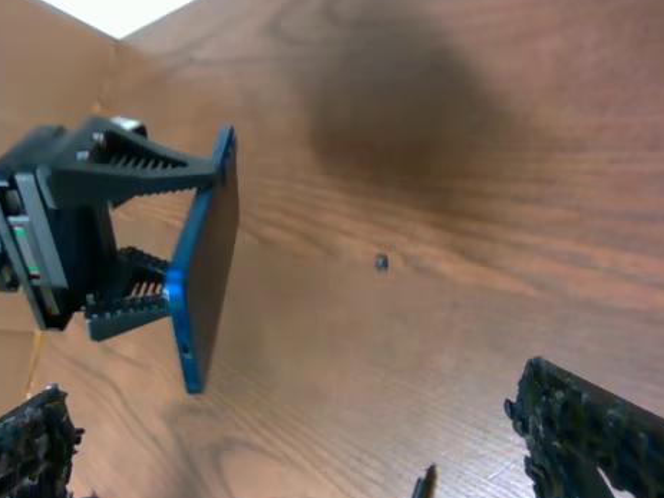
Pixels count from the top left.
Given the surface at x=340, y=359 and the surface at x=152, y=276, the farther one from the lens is the surface at x=340, y=359.
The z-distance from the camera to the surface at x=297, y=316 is 419 mm.
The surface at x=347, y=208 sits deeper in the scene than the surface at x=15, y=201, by 212 mm.
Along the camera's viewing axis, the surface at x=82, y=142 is 212 mm out.
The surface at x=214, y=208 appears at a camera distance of 225 mm.
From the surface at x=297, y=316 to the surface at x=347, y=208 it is 106 mm.
